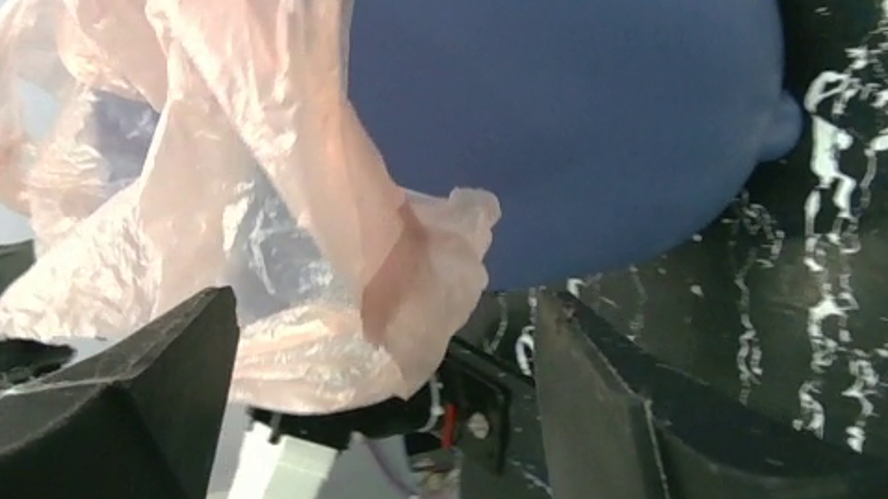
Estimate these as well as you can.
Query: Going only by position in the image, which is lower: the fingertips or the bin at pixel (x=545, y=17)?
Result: the fingertips
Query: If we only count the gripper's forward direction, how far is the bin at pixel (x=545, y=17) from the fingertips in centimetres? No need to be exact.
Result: approx. 14cm
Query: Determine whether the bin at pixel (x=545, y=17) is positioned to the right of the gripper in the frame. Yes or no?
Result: yes
